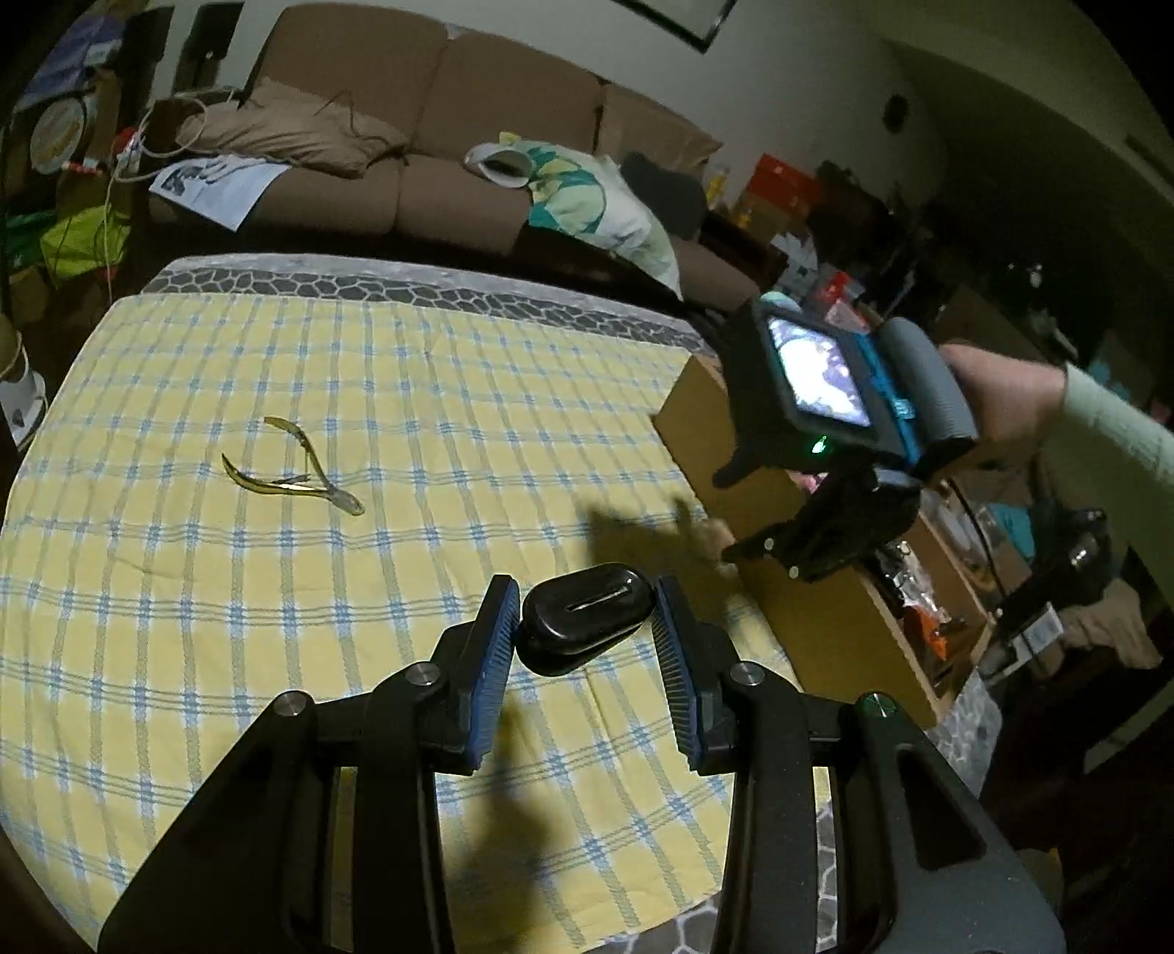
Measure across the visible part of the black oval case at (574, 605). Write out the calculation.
Physical size ≈ 2.2 cm
Opposite edges: (557, 577), (604, 651)
Size in pixels = √((604 − 557)² + (651 − 577)²) = 88 px
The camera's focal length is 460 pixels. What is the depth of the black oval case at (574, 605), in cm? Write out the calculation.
Depth = focal length × physical size / size in pixels = 460 × 2.2 / 88 = 11.5 cm
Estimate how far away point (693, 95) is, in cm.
143.8
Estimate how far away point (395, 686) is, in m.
0.073
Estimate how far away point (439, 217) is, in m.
0.846
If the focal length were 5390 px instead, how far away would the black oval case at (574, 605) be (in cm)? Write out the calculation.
Depth = focal length × physical size / size in pixels = 5390 × 2.2 / 88 = 134.8 cm
